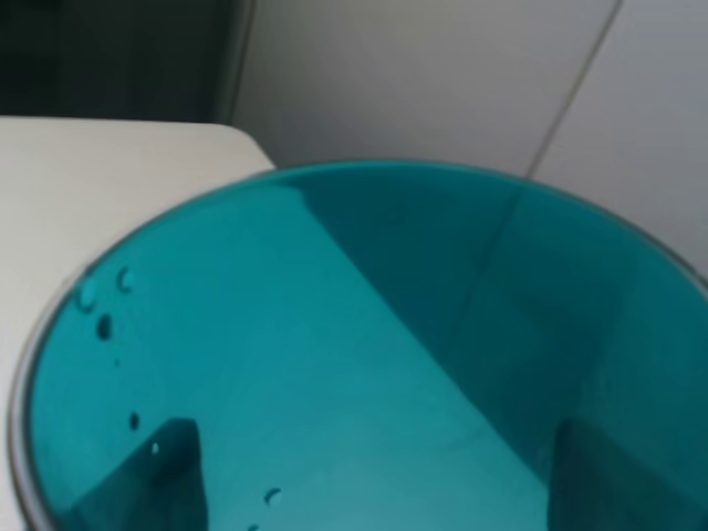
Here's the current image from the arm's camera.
**Question:** What's the depth to the spot at column 137, row 212? I need it in centimetres.
**Answer:** 41.3 cm

